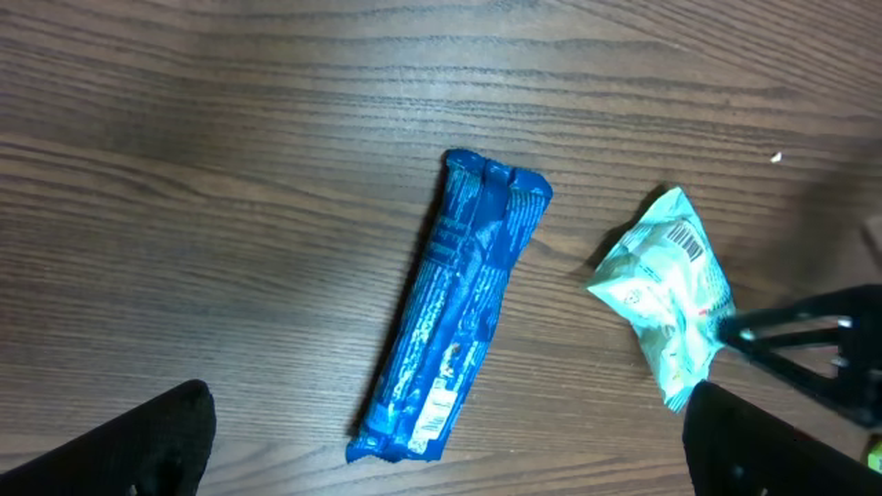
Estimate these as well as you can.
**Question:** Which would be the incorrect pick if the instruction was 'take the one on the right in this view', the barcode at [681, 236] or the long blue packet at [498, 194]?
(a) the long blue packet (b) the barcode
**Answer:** a

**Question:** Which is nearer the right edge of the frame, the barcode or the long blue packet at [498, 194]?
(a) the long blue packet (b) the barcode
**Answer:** b

